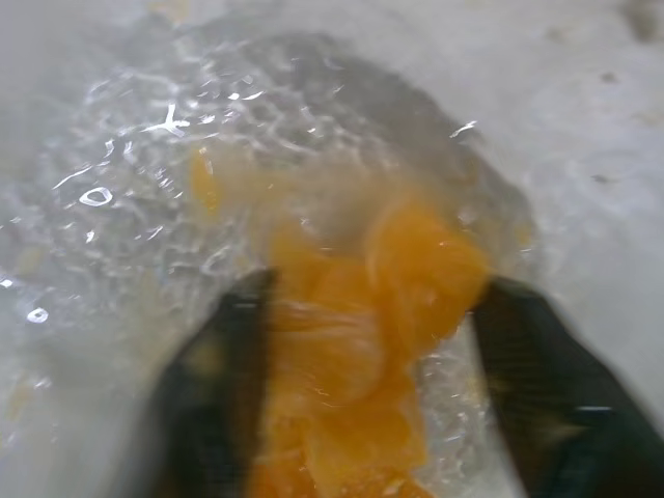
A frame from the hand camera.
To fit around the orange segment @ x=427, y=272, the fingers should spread 2.8 centimetres.
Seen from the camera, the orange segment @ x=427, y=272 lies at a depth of 8.9 centimetres.
